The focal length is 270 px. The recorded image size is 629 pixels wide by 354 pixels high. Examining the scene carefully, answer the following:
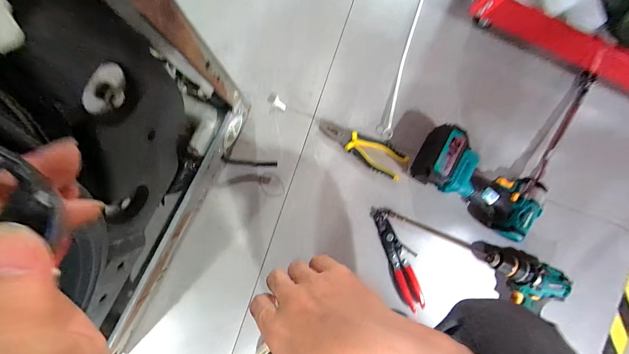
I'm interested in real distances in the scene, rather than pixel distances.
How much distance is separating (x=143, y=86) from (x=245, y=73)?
31.7 centimetres

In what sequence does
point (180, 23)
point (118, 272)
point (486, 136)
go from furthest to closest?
point (486, 136), point (118, 272), point (180, 23)

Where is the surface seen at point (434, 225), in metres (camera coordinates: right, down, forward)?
(0.268, 0.108, 0.605)

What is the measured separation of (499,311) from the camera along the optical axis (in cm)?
24.7

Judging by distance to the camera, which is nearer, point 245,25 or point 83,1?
point 83,1

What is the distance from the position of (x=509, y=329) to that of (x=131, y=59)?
389 millimetres

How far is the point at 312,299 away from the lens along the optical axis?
18.4 cm

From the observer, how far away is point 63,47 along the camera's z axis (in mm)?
166

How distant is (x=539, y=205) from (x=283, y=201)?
18.65 inches

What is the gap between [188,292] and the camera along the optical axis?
0.557 meters

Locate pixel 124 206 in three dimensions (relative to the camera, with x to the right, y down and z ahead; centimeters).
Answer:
(-21.5, 3.3, 30.5)

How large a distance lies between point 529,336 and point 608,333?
23.44 inches

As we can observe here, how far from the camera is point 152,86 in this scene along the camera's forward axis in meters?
0.250

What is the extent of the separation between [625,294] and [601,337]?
0.402 ft

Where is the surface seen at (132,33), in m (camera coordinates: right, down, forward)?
(-0.140, -0.110, 0.207)

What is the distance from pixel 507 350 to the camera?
8.96 inches

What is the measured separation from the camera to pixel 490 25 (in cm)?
49.8

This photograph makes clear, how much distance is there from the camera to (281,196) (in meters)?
0.551

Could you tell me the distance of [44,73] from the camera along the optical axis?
16.6cm

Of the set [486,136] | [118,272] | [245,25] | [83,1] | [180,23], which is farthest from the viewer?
[486,136]

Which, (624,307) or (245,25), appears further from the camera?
(624,307)

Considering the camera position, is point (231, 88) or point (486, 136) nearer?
point (231, 88)

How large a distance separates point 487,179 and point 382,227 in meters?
0.238
